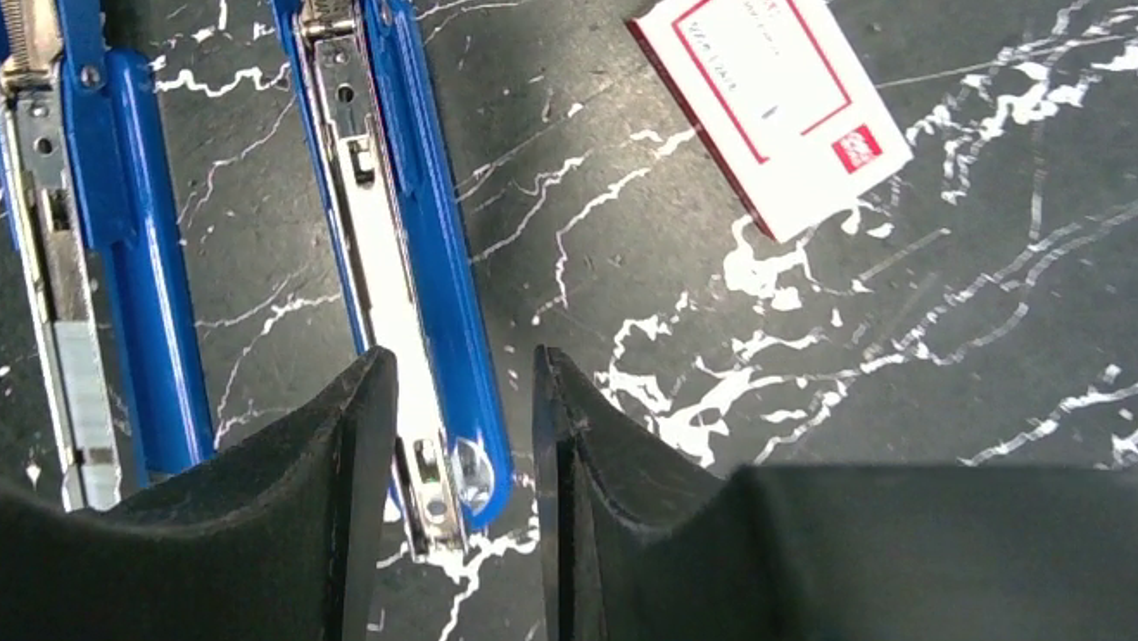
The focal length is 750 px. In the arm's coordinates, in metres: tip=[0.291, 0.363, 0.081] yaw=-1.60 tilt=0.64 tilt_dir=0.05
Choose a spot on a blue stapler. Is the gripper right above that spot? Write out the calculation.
Blue stapler: at (69, 88)
Going straight down, the gripper lands at: (481, 288)
Offset right in the picture: about -0.093 m
Offset up in the picture: about 0.053 m
Picture right, in the arm's axes = (cos(yaw), sin(yaw)) = (cos(-1.60), sin(-1.60)) = (-0.029, -1.000)
Picture up, in the arm's axes = (-sin(yaw), cos(yaw)) = (1.000, -0.029)
Move = offset right * picture right + offset up * picture up = -0.093 * (-0.029, -1.000) + 0.053 * (1.000, -0.029) = (0.056, 0.091) m
New position = tip + move = (0.291, 0.363) + (0.056, 0.091) = (0.347, 0.454) m
Distance to move = sqrt(0.056^2 + 0.091^2) = 0.107 m
Lined up (within 0.02 m)? 0.107 >= 0.02, so no
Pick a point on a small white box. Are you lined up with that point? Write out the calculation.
Small white box: at (739, 37)
Going straight down, the gripper lands at: (481, 288)
Offset right in the picture: about 0.063 m
Offset up in the picture: about 0.065 m
Picture right, in the arm's axes = (cos(yaw), sin(yaw)) = (cos(-1.60), sin(-1.60)) = (-0.029, -1.000)
Picture up, in the arm's axes = (-sin(yaw), cos(yaw)) = (1.000, -0.029)
Move = offset right * picture right + offset up * picture up = 0.063 * (-0.029, -1.000) + 0.065 * (1.000, -0.029) = (0.063, -0.065) m
New position = tip + move = (0.291, 0.363) + (0.063, -0.065) = (0.354, 0.298) m
Distance to move = sqrt(0.063^2 + (-0.065)^2) = 0.091 m
Lined up (within 0.02 m)? 0.091 >= 0.02, so no
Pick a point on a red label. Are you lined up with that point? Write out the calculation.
Red label: at (857, 149)
Going straight down, the gripper lands at: (481, 288)
Offset right in the picture: about 0.095 m
Offset up in the picture: about 0.038 m
Picture right, in the arm's axes = (cos(yaw), sin(yaw)) = (cos(-1.60), sin(-1.60)) = (-0.029, -1.000)
Picture up, in the arm's axes = (-sin(yaw), cos(yaw)) = (1.000, -0.029)
Move = offset right * picture right + offset up * picture up = 0.095 * (-0.029, -1.000) + 0.038 * (1.000, -0.029) = (0.035, -0.096) m
New position = tip + move = (0.291, 0.363) + (0.035, -0.096) = (0.326, 0.267) m
Distance to move = sqrt(0.035^2 + (-0.096)^2) = 0.102 m
Lined up (within 0.02 m)? 0.102 >= 0.02, so no
